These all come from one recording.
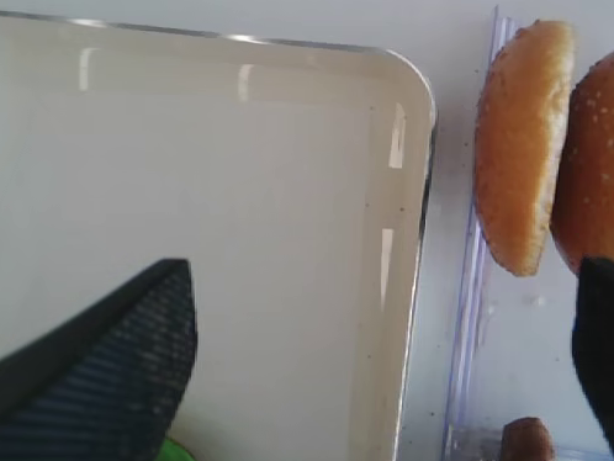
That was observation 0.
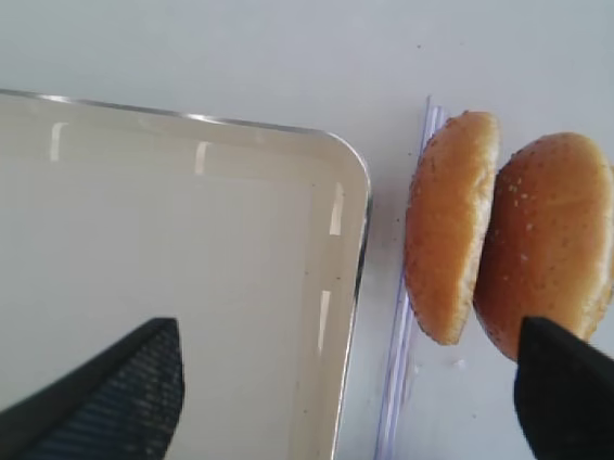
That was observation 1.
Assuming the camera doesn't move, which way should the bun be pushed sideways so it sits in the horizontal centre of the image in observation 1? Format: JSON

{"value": "left"}

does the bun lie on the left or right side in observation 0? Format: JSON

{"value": "right"}

